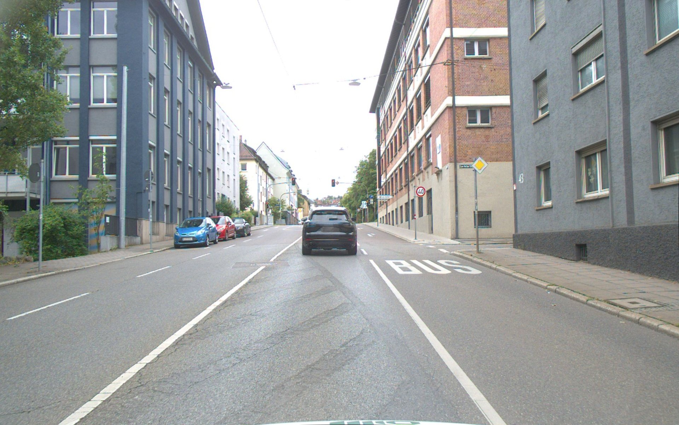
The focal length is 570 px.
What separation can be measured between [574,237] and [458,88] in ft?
59.0

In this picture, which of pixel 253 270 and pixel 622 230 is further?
pixel 253 270

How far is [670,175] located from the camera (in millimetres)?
11437

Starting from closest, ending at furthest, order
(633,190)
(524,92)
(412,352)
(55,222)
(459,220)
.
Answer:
(412,352) < (633,190) < (524,92) < (55,222) < (459,220)

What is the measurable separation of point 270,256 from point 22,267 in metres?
7.72

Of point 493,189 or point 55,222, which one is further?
point 493,189

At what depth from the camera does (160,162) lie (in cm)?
3417

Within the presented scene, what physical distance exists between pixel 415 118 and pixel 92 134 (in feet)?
76.8

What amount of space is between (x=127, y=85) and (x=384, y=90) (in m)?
43.6

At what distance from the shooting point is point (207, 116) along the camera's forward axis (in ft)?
155

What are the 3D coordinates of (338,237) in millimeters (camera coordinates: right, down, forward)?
(-207, 909, 19417)

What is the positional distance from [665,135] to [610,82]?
2.34 metres

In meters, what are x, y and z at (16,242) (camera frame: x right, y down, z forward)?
(-17.11, 1.65, 29.75)

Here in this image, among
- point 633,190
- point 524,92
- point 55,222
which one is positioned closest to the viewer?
point 633,190

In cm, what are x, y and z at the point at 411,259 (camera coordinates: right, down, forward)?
(207, 152, 1798)

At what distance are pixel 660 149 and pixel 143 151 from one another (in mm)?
26316

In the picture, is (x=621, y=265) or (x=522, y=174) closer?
(x=621, y=265)

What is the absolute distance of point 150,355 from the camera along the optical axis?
6164 millimetres

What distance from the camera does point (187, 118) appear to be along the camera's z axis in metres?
41.1

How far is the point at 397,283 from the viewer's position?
477 inches

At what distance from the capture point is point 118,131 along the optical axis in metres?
31.2

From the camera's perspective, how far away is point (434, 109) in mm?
36439

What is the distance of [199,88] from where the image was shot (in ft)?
152
